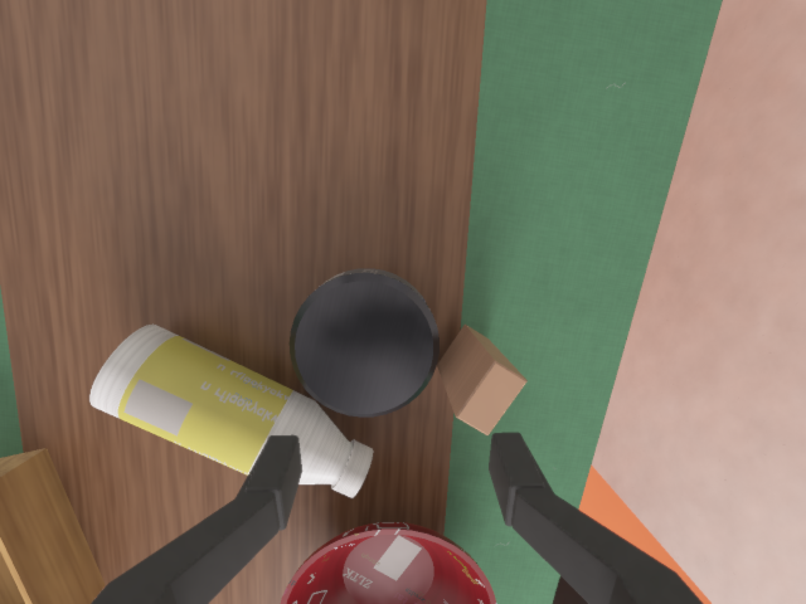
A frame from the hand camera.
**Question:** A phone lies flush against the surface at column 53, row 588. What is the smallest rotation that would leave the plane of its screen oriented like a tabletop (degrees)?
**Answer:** Approx. 90 deg.

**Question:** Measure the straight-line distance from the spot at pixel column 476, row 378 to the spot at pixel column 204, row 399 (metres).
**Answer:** Approx. 0.14 metres.

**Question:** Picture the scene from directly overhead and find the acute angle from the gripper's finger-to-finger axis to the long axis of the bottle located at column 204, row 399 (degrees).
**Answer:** Approx. 29 deg.

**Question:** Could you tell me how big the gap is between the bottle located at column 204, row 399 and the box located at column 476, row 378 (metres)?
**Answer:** Approx. 0.06 metres.

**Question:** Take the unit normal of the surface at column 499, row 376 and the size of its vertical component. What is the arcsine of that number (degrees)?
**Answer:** Approx. 90 deg.

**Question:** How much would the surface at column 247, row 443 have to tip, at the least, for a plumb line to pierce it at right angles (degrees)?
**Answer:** Approx. 8 deg.

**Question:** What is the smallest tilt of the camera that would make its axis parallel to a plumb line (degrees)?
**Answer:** Approx. 11 deg.

